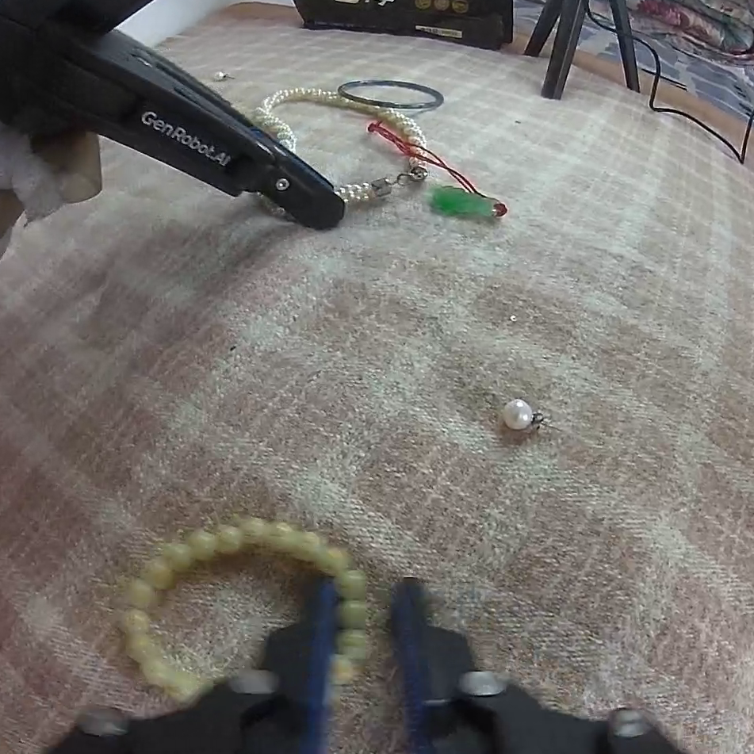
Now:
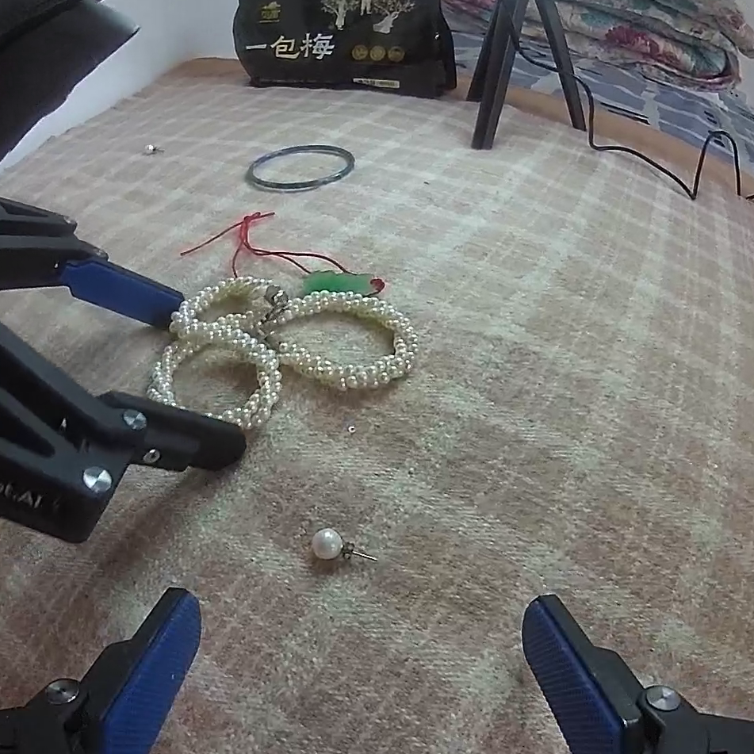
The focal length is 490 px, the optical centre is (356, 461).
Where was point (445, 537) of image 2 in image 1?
[613, 413]
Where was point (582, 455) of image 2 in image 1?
[702, 356]
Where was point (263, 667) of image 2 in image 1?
[468, 539]
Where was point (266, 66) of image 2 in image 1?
[323, 10]
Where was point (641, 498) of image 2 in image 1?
[749, 396]
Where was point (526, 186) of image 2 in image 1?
[605, 134]
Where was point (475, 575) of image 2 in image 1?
[643, 446]
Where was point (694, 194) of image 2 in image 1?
[743, 159]
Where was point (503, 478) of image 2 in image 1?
[647, 368]
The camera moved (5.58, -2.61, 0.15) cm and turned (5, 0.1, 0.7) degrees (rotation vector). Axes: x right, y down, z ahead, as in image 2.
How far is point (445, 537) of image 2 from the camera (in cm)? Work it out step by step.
In image 1: (613, 413)
Lens distortion: too large to triangulate
Depth ≈ 13.9 cm
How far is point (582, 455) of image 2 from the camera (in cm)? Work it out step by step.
In image 1: (702, 356)
Lens distortion: too large to triangulate
Depth ≈ 15.0 cm
